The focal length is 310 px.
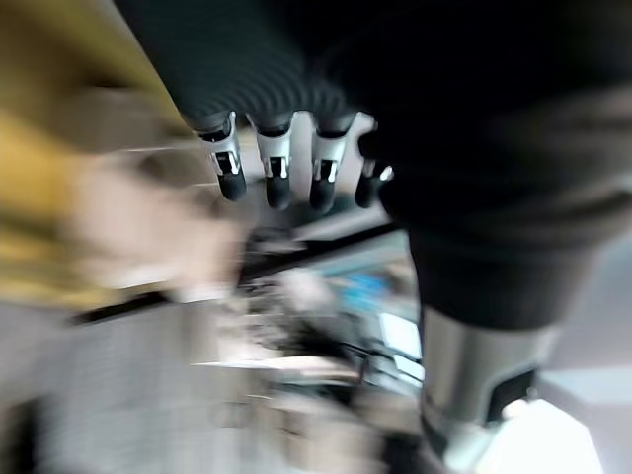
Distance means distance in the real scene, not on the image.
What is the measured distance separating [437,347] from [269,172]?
0.445ft

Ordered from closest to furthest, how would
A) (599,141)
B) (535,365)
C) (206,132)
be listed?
(599,141) < (535,365) < (206,132)

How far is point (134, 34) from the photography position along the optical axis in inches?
2.67

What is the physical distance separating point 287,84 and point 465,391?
0.091m

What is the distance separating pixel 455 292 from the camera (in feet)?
0.220

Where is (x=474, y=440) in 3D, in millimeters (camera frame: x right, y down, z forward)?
(45, 56, 93)

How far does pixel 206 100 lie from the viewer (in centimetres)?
7.9

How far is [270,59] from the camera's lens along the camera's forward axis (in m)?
0.062

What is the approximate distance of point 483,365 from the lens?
7.7 cm

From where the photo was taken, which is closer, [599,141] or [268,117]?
[599,141]

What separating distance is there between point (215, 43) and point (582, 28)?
0.061 meters

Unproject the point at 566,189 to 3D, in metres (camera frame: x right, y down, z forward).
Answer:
(0.040, -0.011, 0.050)

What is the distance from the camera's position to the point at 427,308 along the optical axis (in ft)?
0.248

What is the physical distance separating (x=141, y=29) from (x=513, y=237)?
0.084 metres

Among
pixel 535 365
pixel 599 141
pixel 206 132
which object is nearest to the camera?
pixel 599 141

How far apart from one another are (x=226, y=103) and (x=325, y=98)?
0.091 feet

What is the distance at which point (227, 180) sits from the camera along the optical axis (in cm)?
17.9

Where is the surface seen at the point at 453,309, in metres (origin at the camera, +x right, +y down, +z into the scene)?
(0.029, 0.012, 0.070)

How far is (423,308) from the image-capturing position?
0.078 m

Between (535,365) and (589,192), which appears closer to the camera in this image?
(589,192)

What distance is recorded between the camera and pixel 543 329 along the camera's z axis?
0.208 feet

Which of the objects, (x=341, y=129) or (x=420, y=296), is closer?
(x=420, y=296)
